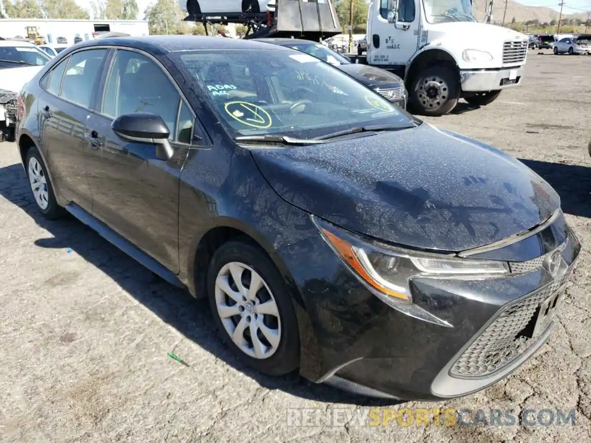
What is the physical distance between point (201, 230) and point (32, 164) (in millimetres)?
2892

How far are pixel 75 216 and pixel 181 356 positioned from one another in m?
1.91

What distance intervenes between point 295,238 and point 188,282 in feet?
3.10

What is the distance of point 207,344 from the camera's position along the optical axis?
2779mm

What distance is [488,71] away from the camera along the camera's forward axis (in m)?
9.89

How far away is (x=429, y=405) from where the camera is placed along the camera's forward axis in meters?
2.33

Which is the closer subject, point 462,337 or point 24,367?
point 462,337

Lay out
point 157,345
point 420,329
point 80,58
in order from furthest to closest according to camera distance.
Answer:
point 80,58 > point 157,345 > point 420,329

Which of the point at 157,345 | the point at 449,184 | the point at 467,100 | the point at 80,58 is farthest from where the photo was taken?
the point at 467,100

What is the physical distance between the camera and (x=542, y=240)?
83.3 inches

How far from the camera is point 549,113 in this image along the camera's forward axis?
10.7 metres

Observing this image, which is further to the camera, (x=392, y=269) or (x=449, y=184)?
(x=449, y=184)

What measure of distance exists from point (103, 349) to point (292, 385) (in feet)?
3.62

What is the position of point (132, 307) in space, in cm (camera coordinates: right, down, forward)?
(-105, 55, 316)

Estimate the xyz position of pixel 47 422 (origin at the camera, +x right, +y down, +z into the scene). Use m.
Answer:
(-1.14, 0.92, 2.23)

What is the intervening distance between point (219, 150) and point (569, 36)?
53622mm

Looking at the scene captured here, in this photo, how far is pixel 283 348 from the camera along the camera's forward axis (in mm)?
2250

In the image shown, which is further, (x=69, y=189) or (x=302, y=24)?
(x=302, y=24)

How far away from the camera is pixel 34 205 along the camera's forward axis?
199 inches

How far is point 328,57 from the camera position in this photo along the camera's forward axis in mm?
9703

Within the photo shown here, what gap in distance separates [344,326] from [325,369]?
249mm

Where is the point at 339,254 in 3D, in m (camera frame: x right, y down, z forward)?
(0.18, 0.13, 1.96)

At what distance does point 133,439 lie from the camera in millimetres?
2133
